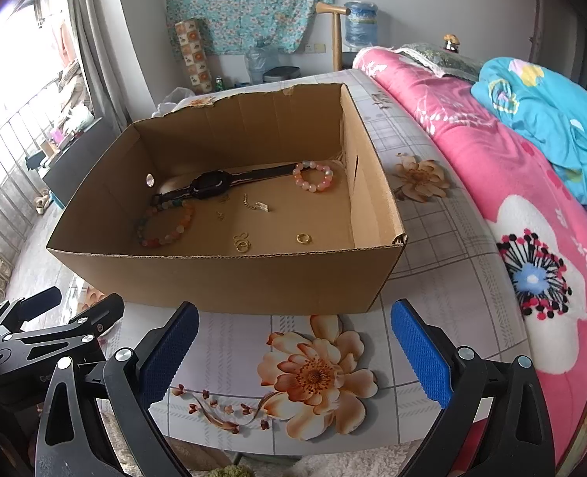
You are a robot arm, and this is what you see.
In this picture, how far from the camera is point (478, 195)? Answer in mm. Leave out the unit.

237

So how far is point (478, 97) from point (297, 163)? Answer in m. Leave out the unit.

0.542

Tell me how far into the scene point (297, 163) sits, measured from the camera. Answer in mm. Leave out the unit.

299

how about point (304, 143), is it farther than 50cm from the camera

No.

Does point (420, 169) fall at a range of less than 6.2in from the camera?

No.

